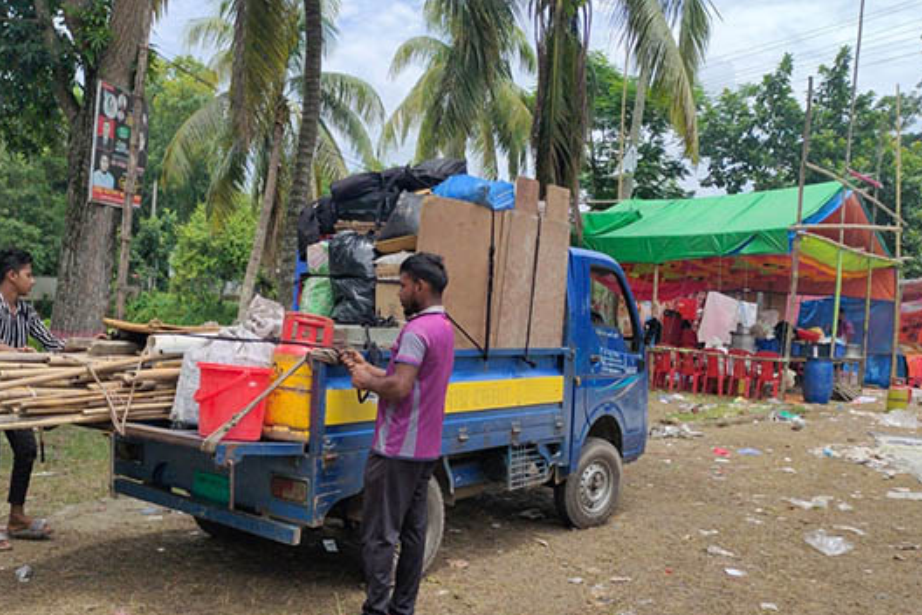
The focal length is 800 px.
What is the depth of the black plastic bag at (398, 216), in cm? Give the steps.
Opposite edges: (376, 238), (425, 194)
True size: about 40.2 cm
Apparent size = sqrt((425 - 376)^2 + (238 - 194)^2) = 66 px
Depth = focal length * true size / apparent size = 800 * 40.2 / 66 = 487.3 cm
